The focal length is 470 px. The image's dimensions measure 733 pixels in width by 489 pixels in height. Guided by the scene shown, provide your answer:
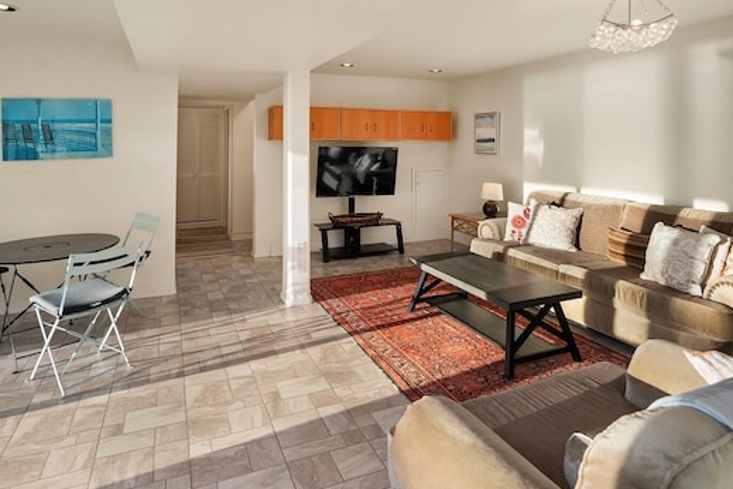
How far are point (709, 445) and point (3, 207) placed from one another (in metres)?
5.09

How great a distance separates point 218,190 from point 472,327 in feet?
19.9

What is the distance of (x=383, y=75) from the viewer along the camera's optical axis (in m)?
6.80

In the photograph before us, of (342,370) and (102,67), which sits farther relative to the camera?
(102,67)

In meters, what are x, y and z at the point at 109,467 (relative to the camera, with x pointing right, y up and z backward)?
(-1.20, -1.04, -2.14)

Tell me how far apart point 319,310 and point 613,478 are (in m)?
3.62

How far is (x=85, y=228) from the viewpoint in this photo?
438 cm

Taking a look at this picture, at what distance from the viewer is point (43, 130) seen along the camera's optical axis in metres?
4.14

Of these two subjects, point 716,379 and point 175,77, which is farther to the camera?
point 175,77

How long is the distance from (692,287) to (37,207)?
5436 mm

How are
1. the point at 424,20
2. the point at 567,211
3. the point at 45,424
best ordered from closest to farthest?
1. the point at 45,424
2. the point at 424,20
3. the point at 567,211

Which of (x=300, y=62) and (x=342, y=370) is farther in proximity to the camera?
(x=300, y=62)

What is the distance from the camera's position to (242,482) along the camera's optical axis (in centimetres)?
206

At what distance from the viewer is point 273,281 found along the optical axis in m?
5.30

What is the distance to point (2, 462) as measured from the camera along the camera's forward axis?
2.16 metres

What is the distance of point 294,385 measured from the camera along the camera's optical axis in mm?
2946

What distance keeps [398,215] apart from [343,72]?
7.41ft

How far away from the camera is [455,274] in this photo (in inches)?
145

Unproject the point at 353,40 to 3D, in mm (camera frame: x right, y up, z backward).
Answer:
(-90, 1414, -3230)

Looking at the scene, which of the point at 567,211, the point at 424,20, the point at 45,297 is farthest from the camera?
the point at 567,211

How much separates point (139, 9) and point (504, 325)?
3.27m

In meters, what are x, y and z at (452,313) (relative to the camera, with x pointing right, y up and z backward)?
(0.72, -0.57, -3.92)

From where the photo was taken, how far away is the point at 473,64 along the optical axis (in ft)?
19.2
